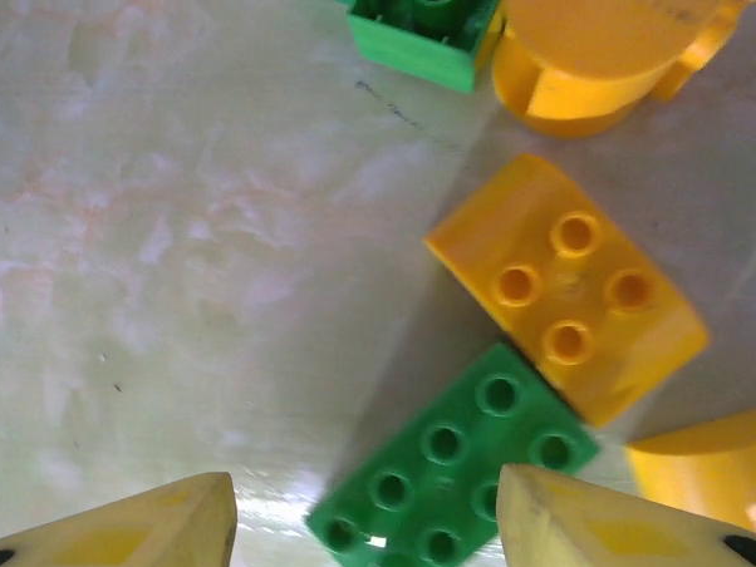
> left or right: which way should the curved yellow brick at x=696, y=469 move to be centred horizontally in the shot?
Left
> The green brick at x=411, y=514 is fixed in place; which horizontal direction should the curved yellow brick at x=696, y=469 be shifted to reach it?
Left
> Quick question: up or down in the image to get the gripper closer to the green brick at x=411, y=514?
Down
